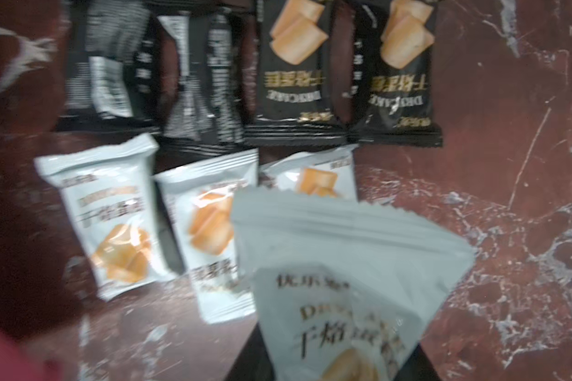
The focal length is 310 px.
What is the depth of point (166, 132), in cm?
16.3
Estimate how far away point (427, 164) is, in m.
0.184
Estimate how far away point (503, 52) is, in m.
0.178
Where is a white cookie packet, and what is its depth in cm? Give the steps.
Position in the image: (102, 178)
Endpoints: (94, 148), (126, 290)
Apparent size = sqrt((126 - 94)^2 + (290 - 148)^2) = 146 px
Physical size: about 7.4 cm
Distance = focal length * physical size / apparent size = 310 * 7.4 / 146 = 15.7 cm
